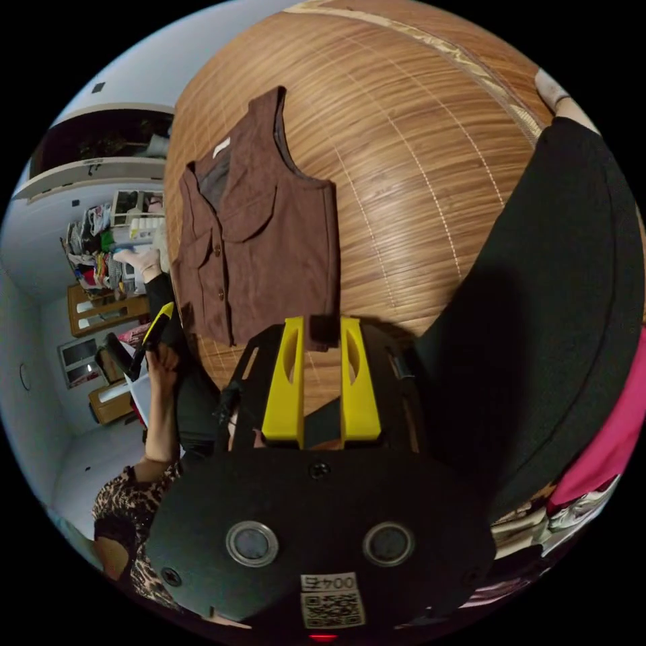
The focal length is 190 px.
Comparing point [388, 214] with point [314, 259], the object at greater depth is point [314, 259].
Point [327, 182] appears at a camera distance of 7 inches.
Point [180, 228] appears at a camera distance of 16 inches.
